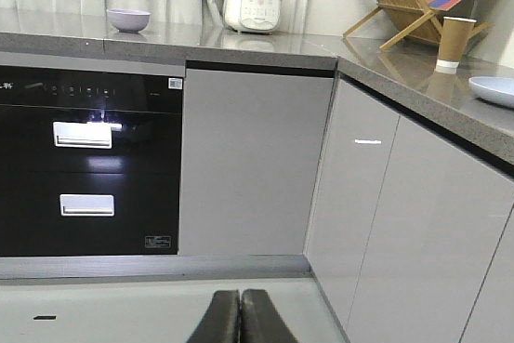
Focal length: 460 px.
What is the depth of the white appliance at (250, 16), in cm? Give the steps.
True span ≈ 21.7 cm
Endpoints: (224, 16), (279, 16)
Span in pixels = 279 - 224 = 55 px
Distance from the camera = focal length · true span / span in pixels = 460 · 21.7 / 55 = 181.5 cm
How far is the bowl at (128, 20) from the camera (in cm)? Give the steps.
True span ≈ 11.6 cm
Endpoints: (109, 19), (148, 22)
Span in pixels = √((148 - 109)² + (22 - 19)²) = 39 px
Distance from the camera = focal length · true span / span in pixels = 460 · 11.6 / 39 = 136.8 cm
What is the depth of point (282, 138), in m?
1.51
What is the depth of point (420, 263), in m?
0.96
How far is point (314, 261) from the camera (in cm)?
162.7
